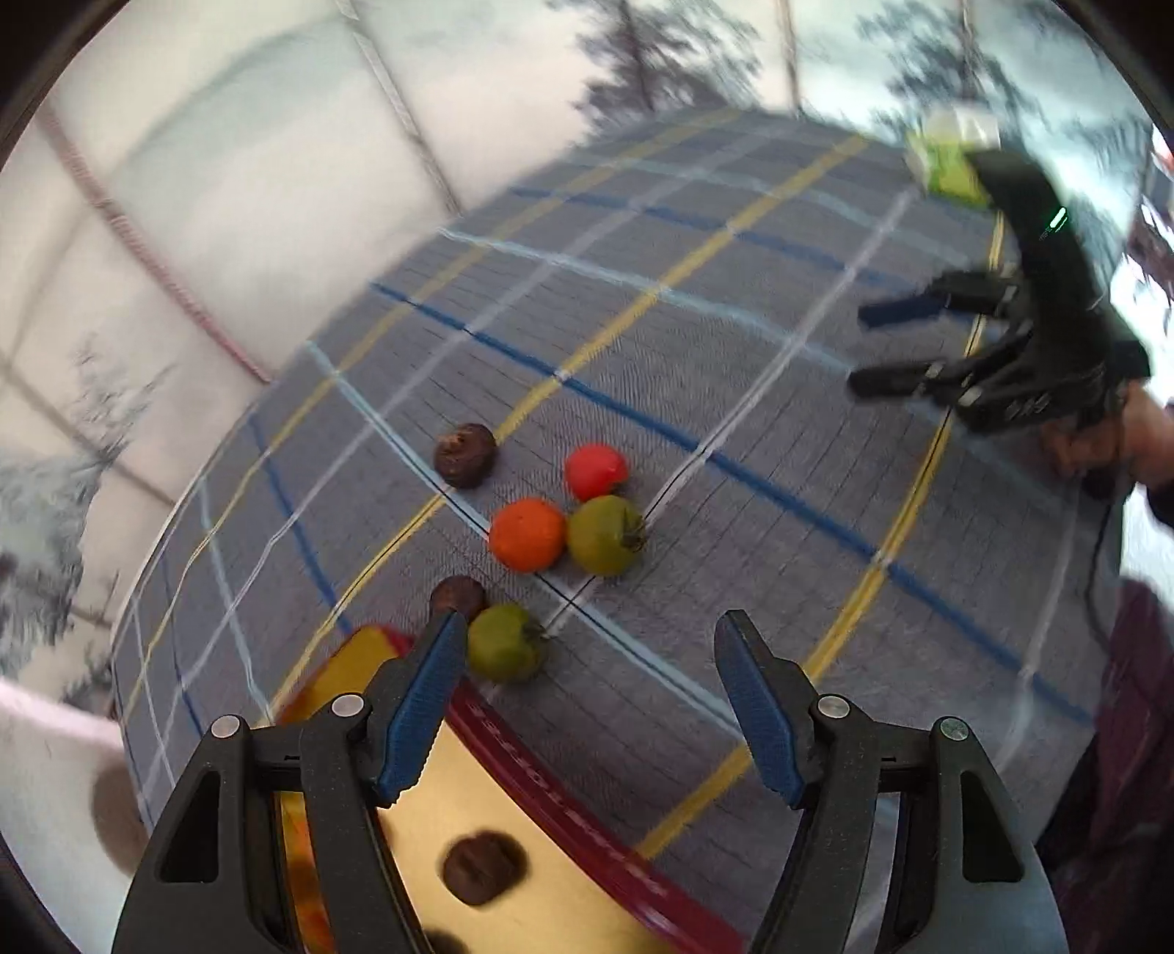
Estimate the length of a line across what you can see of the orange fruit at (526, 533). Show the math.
True size ≈ 3.6 cm
Opposite edges: (526, 497), (526, 572)
Size in pixels = 572 - 497 = 75 px
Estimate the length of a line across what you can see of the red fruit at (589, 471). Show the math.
True size ≈ 3.1 cm
Opposite edges: (565, 479), (625, 461)
Size in pixels = √((625 - 565)² + (479 - 461)²) = 63 px
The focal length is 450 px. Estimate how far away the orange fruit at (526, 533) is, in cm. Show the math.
Distance from the camera = focal length · true size / size in pixels = 450 · 3.6 / 75 = 21.6 cm
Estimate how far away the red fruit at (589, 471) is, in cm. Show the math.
Distance from the camera = focal length · true size / size in pixels = 450 · 3.1 / 63 = 22.1 cm
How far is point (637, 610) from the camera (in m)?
0.208
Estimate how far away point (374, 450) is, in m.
0.307
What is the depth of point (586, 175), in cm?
44.5
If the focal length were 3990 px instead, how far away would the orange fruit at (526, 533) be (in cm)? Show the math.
Distance from the camera = focal length · true size / size in pixels = 3990 · 3.6 / 75 = 191.5 cm
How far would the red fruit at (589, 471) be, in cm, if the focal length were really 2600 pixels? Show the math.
Distance from the camera = focal length · true size / size in pixels = 2600 · 3.1 / 63 = 127.9 cm
